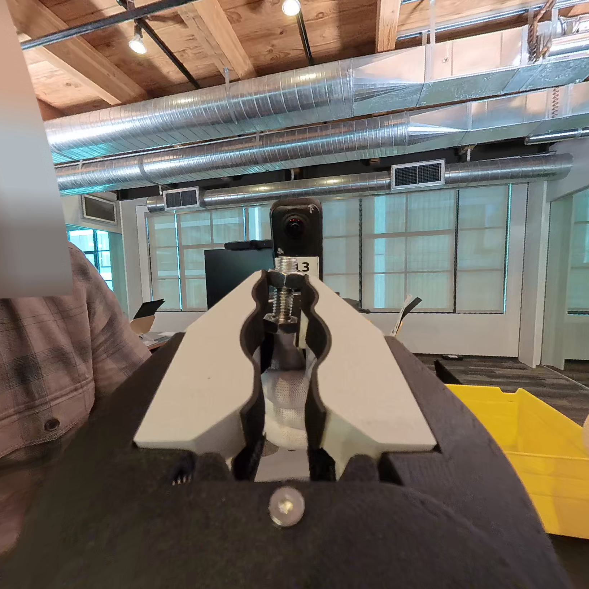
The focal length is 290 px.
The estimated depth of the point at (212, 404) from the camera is 0.2 ft.
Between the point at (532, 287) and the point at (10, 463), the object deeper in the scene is the point at (532, 287).
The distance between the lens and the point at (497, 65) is 7.2 ft.
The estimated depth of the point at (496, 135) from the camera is 9.7 ft.
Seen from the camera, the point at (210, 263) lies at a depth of 14.1 ft.
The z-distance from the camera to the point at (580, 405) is 10.2 ft.
